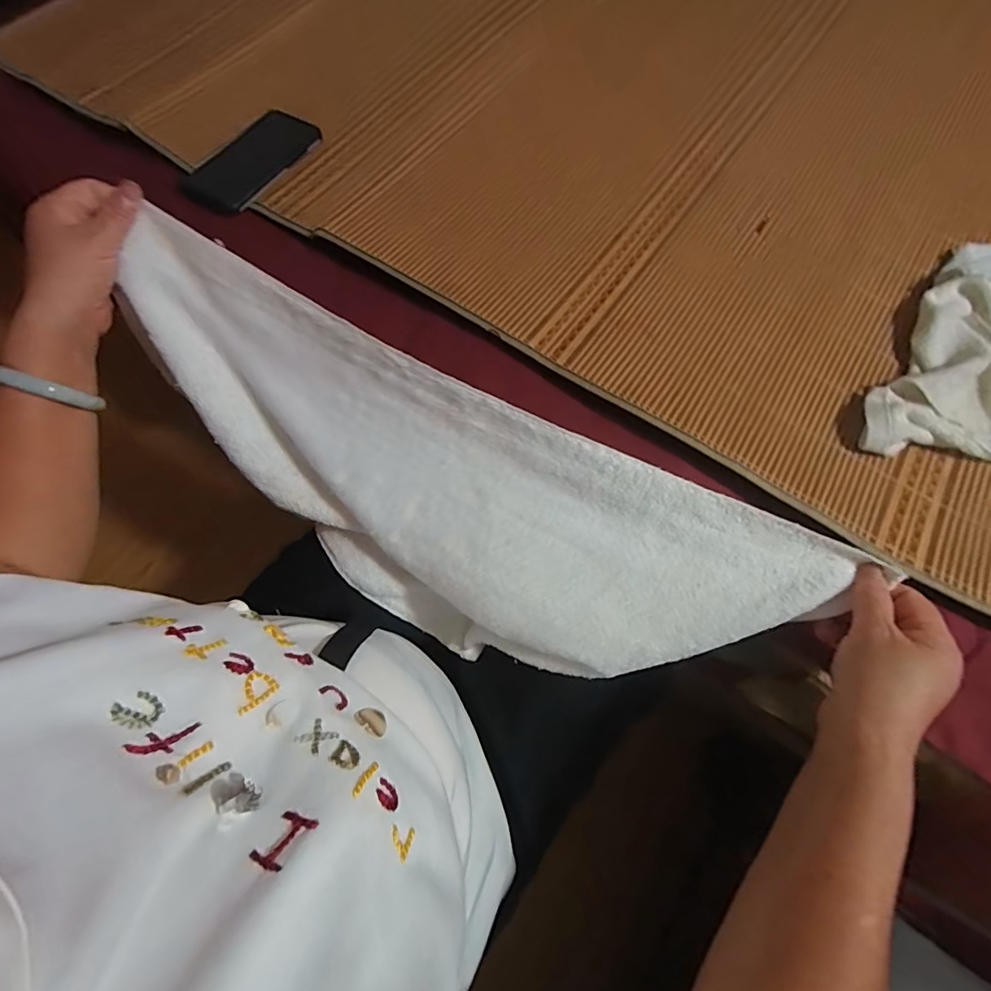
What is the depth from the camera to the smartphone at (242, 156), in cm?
56.2
